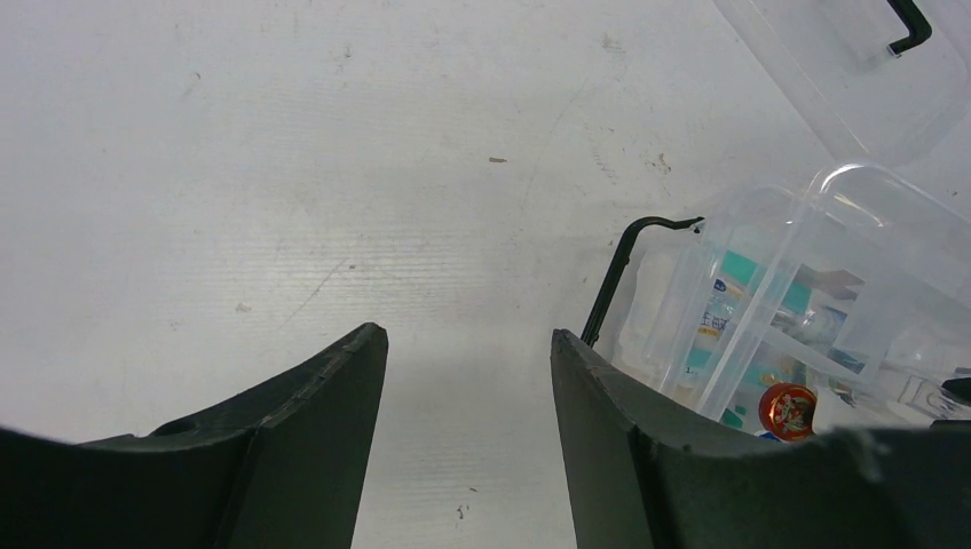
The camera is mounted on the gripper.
In the gripper's forward direction, the gap from the tips to the red-capped tin at [787, 405] measures 2cm.
The red-capped tin at [787, 405] lies to the gripper's right.
